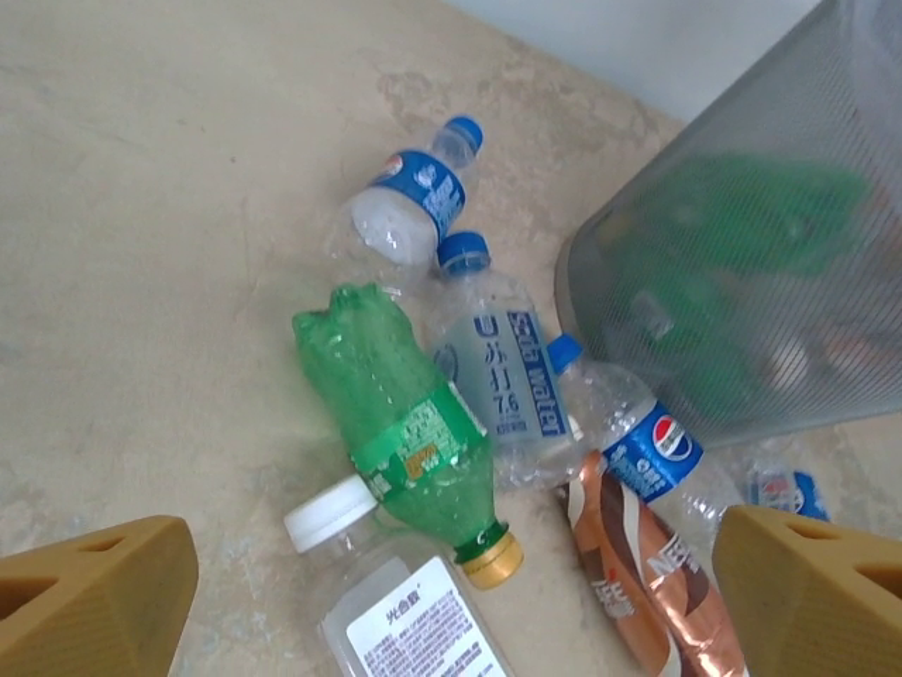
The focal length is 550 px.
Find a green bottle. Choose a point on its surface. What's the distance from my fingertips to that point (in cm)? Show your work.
Where the fingertips would meet: pixel (450, 535), depth ≈ 9.4 cm
Green bottle: pixel (420, 452), depth ≈ 24.7 cm
Forward = object depth - fingertip depth = 24.7 - 9.4 = 15.3 cm
Right of the fingertips ≈ -1.2 cm
Down from the fingertips ≈ 1.8 cm
Total distance = sqrt(forward^2 + right^2 + down^2) = sqrt(15.3^2 + (-1.2)^2 + 1.8^2) = 15.5 cm
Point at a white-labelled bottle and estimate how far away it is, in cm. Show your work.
Position in the image: (396, 612)
Edge pixels: (322, 636), (450, 564)
Apparent span = sqrt((450 - 322)^2 + (636 - 564)^2) = 147 px
Real span ≈ 6.1 cm
Distance = focal length * real span / apparent span = 550 * 6.1 / 147 = 22.8 cm
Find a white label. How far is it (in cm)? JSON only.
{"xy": [420, 631], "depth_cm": 23.1}
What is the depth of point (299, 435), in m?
0.282
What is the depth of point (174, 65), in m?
0.337
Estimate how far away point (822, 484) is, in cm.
49.6
